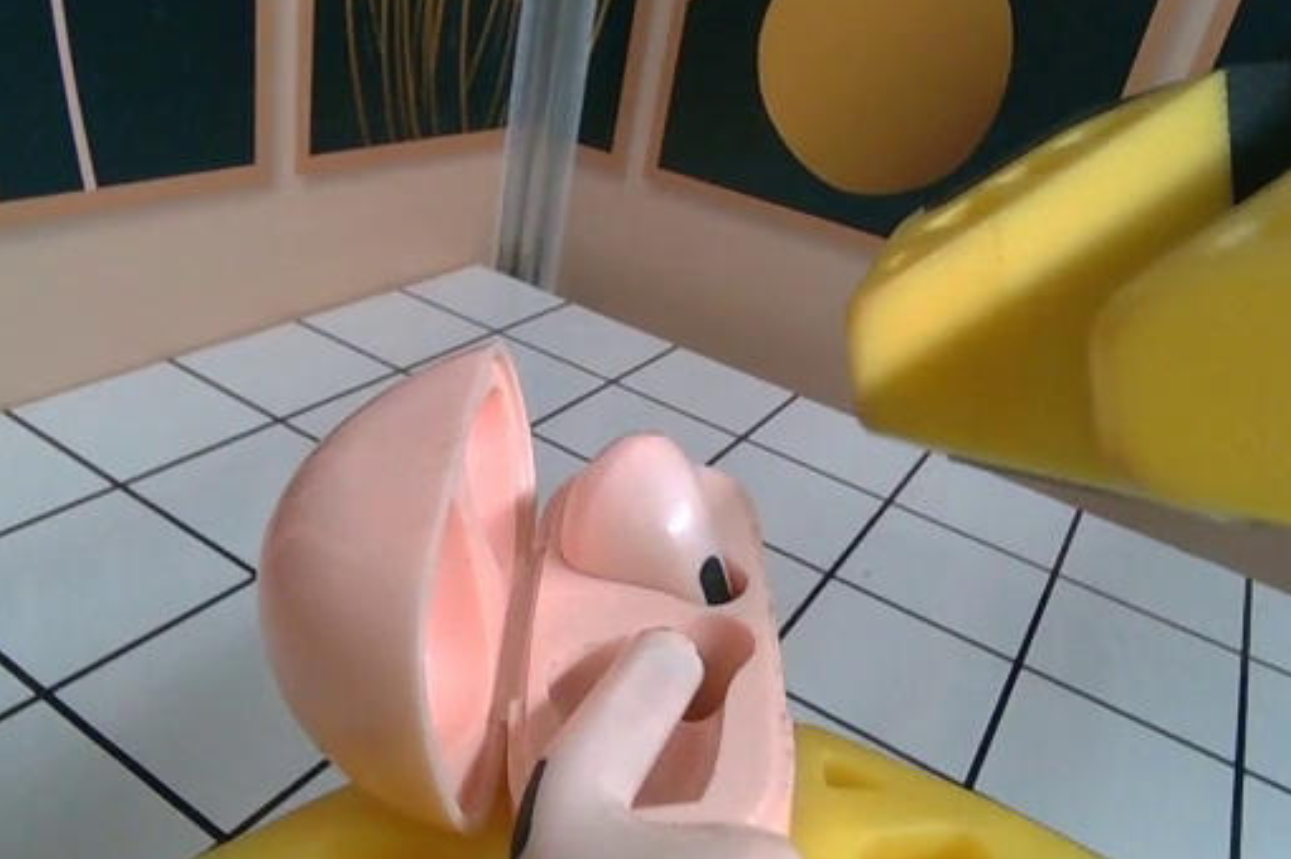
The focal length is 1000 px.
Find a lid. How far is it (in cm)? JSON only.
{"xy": [402, 529], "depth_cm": 6.8}
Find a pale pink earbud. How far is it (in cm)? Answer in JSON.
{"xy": [637, 524], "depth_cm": 8.4}
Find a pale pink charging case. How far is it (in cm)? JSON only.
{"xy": [435, 642], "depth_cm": 7.1}
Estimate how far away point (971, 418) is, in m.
0.113
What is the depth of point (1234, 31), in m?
0.576
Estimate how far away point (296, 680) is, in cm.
6.9
